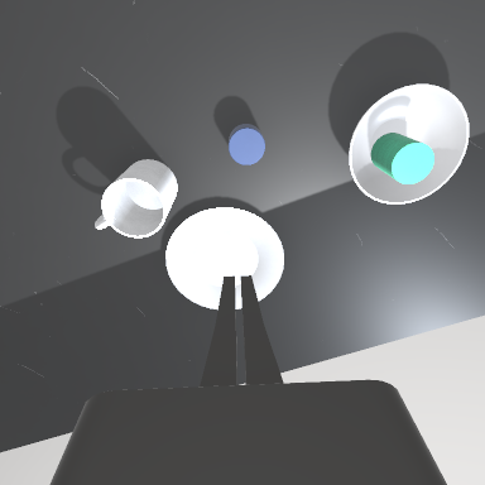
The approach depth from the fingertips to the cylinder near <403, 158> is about 253 millimetres.
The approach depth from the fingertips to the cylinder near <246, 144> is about 295 millimetres.
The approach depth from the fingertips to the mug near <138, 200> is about 329 millimetres.
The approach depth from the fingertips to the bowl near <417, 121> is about 323 millimetres.
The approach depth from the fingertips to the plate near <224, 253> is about 328 millimetres.
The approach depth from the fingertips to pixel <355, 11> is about 329 millimetres.
